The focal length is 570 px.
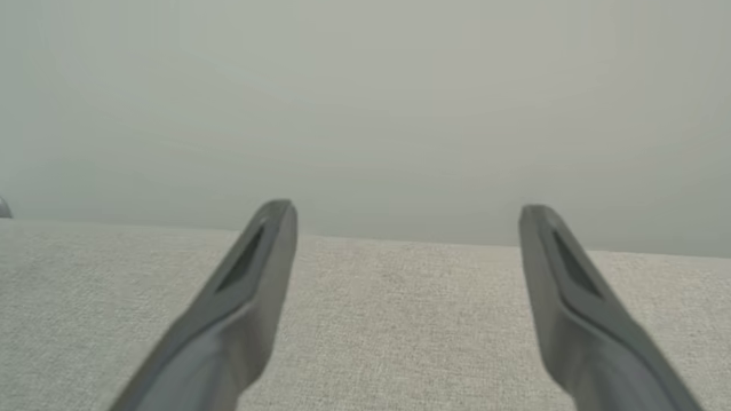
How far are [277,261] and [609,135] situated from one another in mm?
589

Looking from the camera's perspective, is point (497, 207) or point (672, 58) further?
point (497, 207)

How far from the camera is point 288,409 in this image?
32.4 cm

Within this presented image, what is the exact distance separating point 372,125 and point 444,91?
0.320 feet

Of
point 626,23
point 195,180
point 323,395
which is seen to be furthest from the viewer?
point 195,180

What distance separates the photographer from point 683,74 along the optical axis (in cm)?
55.7

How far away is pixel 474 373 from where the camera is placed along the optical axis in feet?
1.120

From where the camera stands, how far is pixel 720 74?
0.549 m

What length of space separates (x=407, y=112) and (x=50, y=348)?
423mm

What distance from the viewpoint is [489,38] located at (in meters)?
0.583

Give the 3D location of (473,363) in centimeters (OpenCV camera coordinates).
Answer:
(6.6, 9.7, 35.0)

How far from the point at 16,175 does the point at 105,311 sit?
0.570 meters

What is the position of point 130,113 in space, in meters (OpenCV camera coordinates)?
(-0.308, -0.121, 0.742)

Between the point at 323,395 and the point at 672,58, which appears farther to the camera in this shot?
the point at 672,58

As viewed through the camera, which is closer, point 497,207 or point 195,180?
point 497,207

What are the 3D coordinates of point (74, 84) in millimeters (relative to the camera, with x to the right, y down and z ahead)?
(-382, -160, 739)

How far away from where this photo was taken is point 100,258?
1.580ft

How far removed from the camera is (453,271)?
17.41 inches

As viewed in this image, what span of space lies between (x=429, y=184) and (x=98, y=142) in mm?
458

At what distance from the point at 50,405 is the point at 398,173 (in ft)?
1.471

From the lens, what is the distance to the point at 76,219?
0.865 metres

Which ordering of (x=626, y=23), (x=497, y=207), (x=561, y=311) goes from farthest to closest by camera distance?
(x=497, y=207) > (x=626, y=23) > (x=561, y=311)

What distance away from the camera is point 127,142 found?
76.8 cm
